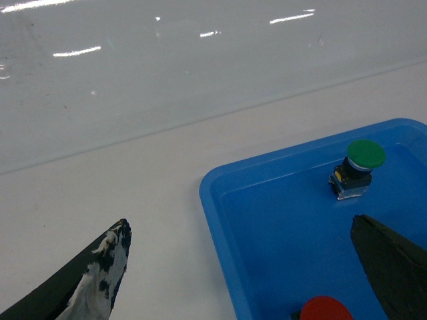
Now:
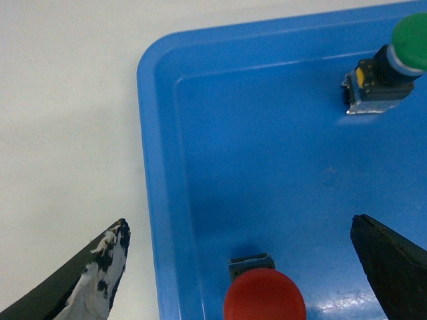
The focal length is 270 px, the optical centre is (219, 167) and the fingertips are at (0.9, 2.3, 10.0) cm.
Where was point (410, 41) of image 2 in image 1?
[358, 154]
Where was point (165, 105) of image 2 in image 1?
[220, 210]
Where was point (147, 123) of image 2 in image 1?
[211, 220]
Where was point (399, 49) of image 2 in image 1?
[354, 159]
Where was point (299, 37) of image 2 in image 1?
[294, 158]
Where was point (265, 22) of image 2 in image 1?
[271, 153]
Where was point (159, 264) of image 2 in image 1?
out of view
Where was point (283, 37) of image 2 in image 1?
[285, 160]
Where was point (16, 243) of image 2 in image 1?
out of view
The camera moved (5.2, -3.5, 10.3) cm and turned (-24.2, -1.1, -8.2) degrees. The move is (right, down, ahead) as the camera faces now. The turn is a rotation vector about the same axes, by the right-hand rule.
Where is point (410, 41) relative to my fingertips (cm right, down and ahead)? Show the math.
Same point in image 1: (358, 154)
Lens distortion: small
With the camera's turn undone = (358, 154) rotated by (24.2, 1.1, 8.2) degrees = (389, 54)
Shift in x = 389 - 410 = -21 px
Pixels from centre = 389 - 219 = 170 px
Depth = (focal length · move right - pixels from centre · move ahead) / shift = (270 · 5.2 - 170 · 10.3) / (-21) = (1404 - 1751) / (-21) = -347 / (-21) = 16.5 cm
Right of the camera = (x - centre x) · depth / focal length = (410 - 219) · 16.5 / 270 = 11.7 cm
Down from the camera = (y - centre y) · depth / focal length = (41 - 167) · 16.5 / 270 = -7.7 cm
Offset = (right, down, depth) - fingertips = (11.7, -7.7, 16.5) - (0.9, 2.3, 10.0) = (10.8, -10.0, 6.5) cm
Between the fingers? no
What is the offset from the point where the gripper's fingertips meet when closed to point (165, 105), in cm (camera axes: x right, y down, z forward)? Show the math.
Same point in image 1: (220, 210)
Lens distortion: small
With the camera's turn undone = (220, 210) rotated by (24.2, 1.1, 8.2) degrees = (227, 94)
Shift in x = 227 - 165 = 62 px
Pixels from centre = 227 - 219 = 8 px
Depth = (focal length · move right - pixels from centre · move ahead) / shift = (270 · 5.2 - 8 · 10.3) / 62 = (1404 - 82.4) / 62 = 1321.6 / 62 = 21.3 cm
Right of the camera = (x - centre x) · depth / focal length = (165 - 219) · 21.3 / 270 = -4.3 cm
Down from the camera = (y - centre y) · depth / focal length = (105 - 167) · 21.3 / 270 = -4.9 cm
Offset = (right, down, depth) - fingertips = (-4.3, -4.9, 21.3) - (0.9, 2.3, 10.0) = (-5.2, -7.2, 11.3) cm
Between the fingers? no
